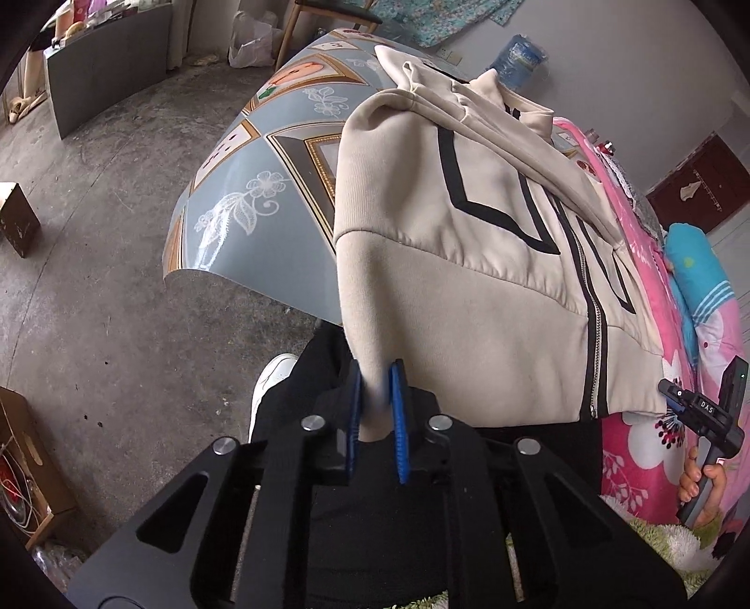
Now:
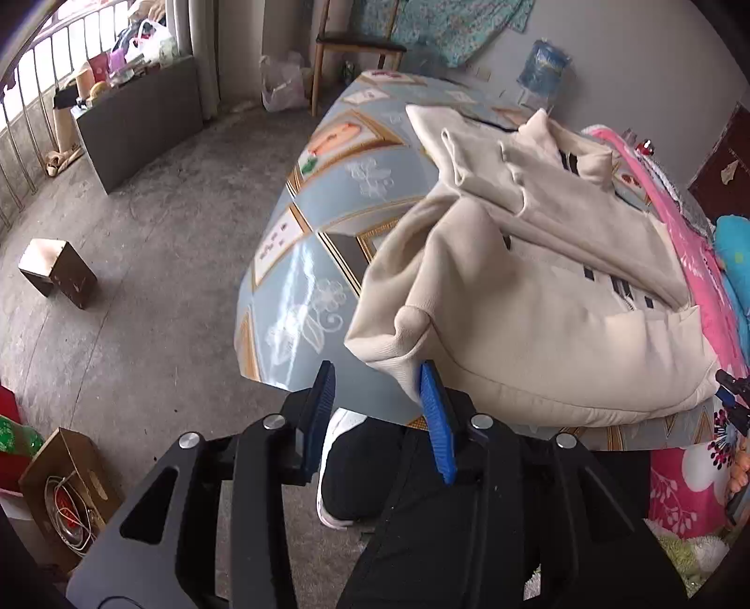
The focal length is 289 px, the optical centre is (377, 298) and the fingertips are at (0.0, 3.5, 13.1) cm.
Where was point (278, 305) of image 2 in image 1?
[213, 197]
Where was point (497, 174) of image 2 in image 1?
[445, 95]
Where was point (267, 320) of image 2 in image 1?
[200, 211]
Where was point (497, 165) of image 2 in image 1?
[446, 91]
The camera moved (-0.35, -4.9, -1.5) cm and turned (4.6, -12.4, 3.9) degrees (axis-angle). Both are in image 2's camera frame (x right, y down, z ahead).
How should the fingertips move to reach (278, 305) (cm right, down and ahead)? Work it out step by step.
Match in image 1: (213, 197)
Lens distortion: too large to triangulate
Depth ≈ 18.9 cm
Right of the camera ≈ -6.7 cm
Down from the camera ≈ 0.4 cm
Offset = (right, down, depth) − fingertips = (-6.7, 0.4, 18.9) − (0.0, 3.5, 13.1) = (-6.7, -3.1, 5.8) cm
Would closing now pinch that exact spot? no
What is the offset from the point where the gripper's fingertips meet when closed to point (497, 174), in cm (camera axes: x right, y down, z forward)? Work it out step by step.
Match in image 1: (445, 95)
Lens distortion: too large to triangulate
Depth ≈ 23.9 cm
Right of the camera ≈ 11.4 cm
Down from the camera ≈ -11.8 cm
Offset = (right, down, depth) − fingertips = (11.4, -11.8, 23.9) − (0.0, 3.5, 13.1) = (11.4, -15.3, 10.8) cm
Would closing now pinch that exact spot? no
